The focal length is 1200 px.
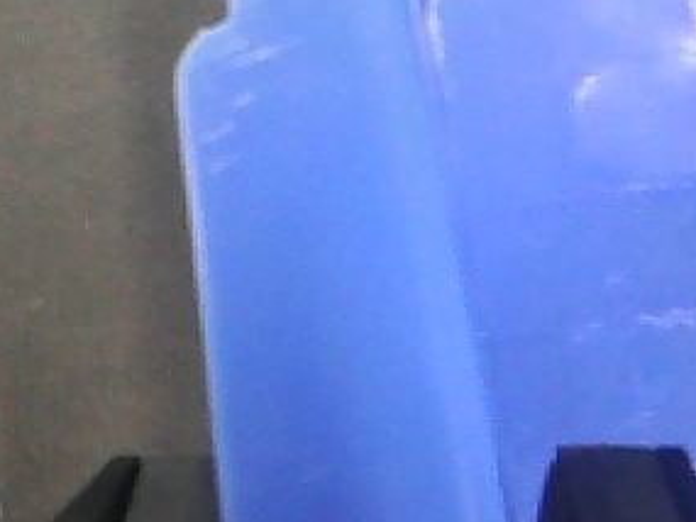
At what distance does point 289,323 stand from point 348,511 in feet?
0.049

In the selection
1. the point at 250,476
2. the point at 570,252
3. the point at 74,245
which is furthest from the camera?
the point at 74,245

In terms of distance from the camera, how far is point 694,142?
279 mm

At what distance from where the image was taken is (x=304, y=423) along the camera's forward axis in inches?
3.55

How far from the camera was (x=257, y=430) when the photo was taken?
0.295ft

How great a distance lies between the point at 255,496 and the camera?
89 millimetres

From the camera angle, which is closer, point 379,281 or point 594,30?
point 379,281

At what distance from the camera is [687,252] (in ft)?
0.881

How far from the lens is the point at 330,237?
0.319 feet

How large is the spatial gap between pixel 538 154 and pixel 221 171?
196mm

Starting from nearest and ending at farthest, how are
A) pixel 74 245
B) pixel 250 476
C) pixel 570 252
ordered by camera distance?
1. pixel 250 476
2. pixel 570 252
3. pixel 74 245

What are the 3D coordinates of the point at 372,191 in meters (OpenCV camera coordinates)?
(0.002, -0.006, 0.099)

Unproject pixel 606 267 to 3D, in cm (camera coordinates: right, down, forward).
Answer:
(5.9, 0.1, 27.2)

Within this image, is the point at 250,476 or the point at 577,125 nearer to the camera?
the point at 250,476

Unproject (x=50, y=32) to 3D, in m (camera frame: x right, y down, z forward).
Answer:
(-0.131, -0.100, 0.528)

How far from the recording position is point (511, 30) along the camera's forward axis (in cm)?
30.3

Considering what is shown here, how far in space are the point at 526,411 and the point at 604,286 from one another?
0.033 metres

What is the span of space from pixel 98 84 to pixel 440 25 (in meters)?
0.228

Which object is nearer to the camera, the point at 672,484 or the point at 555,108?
the point at 672,484

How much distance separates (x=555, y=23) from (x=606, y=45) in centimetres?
1.5

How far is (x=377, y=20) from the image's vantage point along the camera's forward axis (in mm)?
107

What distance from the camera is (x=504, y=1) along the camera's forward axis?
308 mm

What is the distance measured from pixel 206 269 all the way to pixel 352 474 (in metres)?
0.021
